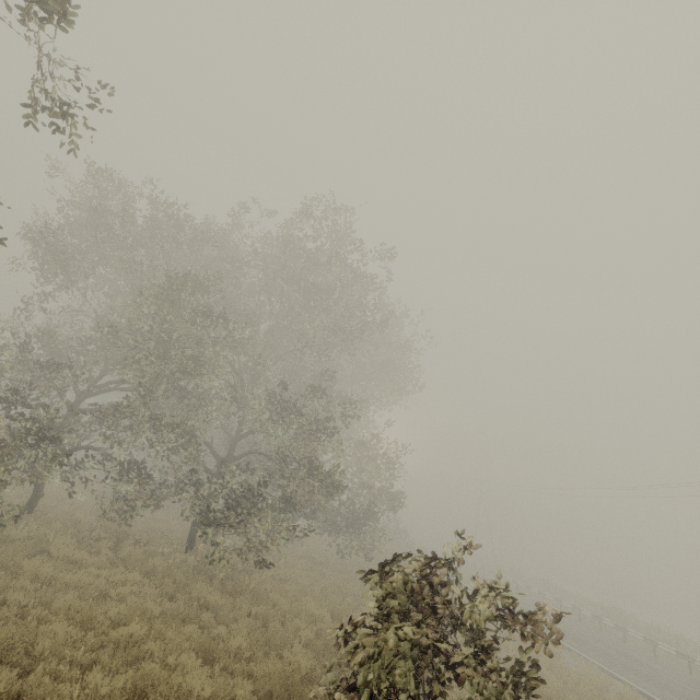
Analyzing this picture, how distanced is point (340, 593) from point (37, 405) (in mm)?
13216

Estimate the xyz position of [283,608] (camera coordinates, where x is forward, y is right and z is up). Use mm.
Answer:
(11336, -2143, -8378)

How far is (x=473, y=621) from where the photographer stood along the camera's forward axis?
5750mm

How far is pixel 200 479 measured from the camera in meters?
12.6

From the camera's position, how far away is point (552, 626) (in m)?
5.04

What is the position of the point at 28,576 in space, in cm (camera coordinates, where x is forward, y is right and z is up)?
(852, -781, -552)

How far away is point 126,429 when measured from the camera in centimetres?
1337

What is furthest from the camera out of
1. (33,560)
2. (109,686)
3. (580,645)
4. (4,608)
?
(580,645)

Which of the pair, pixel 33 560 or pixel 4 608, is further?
pixel 33 560

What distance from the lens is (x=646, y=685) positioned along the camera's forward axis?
14.0 m

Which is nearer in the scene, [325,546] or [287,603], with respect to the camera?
[287,603]

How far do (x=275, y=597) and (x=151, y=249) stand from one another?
47.4ft

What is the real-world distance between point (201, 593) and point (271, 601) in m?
2.88

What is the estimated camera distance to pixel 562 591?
3206 centimetres

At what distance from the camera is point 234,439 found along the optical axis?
54.6 ft

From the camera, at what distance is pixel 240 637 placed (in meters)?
8.23

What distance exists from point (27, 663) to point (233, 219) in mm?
17447

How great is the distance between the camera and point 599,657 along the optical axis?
16.3 m

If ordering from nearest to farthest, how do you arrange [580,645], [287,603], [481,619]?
[481,619], [287,603], [580,645]

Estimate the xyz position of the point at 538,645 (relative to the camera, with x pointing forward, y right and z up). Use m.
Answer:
(5.01, 2.70, -4.23)

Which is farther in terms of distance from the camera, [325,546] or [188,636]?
[325,546]
